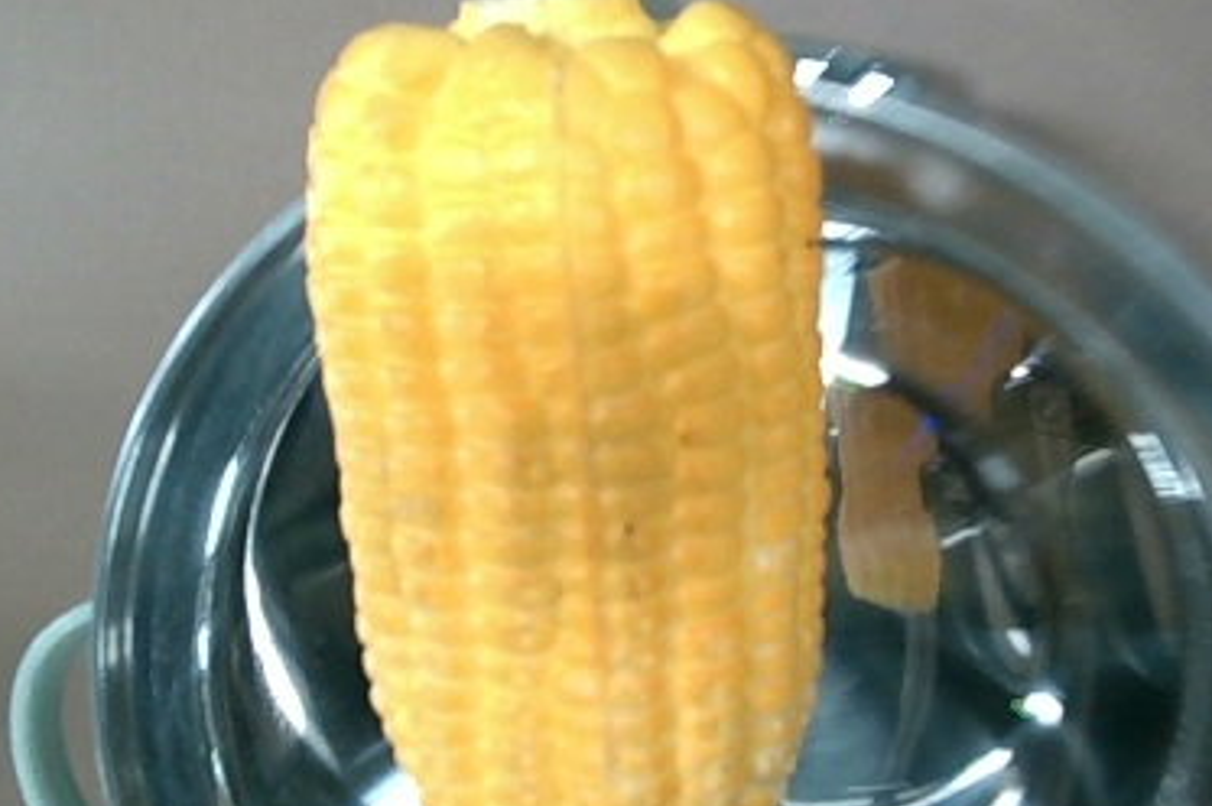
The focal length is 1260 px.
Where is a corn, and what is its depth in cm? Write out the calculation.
Location: (580, 547)
Opposite edges: (356, 580), (823, 569)
Span in the image = sqrt((823 - 356)^2 + (580 - 569)^2) = 467 px
True span ≈ 4.6 cm
Depth = focal length * true span / span in the image = 1260 * 4.6 / 467 = 12.4 cm
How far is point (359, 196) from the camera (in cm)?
10.8
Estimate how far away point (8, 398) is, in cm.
41.3
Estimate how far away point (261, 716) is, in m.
0.275
